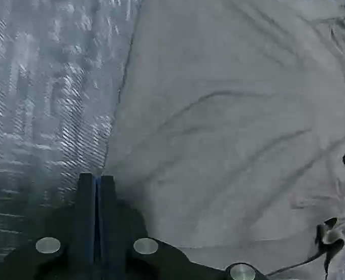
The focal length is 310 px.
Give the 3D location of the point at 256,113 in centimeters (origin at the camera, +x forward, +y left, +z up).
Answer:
(17.1, -4.8, 1.3)

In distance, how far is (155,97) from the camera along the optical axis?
5.47 inches

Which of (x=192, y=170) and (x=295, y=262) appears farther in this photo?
(x=295, y=262)

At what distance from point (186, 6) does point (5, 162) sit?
129 millimetres

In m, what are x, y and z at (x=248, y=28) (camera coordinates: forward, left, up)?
(0.191, -0.052, 0.069)

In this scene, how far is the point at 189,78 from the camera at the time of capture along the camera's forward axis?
0.152 metres

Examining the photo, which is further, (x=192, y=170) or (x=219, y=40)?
(x=219, y=40)

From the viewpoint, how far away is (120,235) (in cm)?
8.4

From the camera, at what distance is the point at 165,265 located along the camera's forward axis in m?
0.072

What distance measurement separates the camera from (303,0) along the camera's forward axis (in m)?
0.255

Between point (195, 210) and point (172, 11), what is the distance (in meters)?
0.103

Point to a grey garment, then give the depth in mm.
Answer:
[245,100], 169 mm

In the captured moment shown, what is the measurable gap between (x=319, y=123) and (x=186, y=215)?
0.125m

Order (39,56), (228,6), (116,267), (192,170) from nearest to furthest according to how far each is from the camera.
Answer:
(116,267) < (39,56) < (192,170) < (228,6)

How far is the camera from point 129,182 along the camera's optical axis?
12.3 cm

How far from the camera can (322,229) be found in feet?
0.591

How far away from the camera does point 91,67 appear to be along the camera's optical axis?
0.126 m

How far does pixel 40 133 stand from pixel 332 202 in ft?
0.604
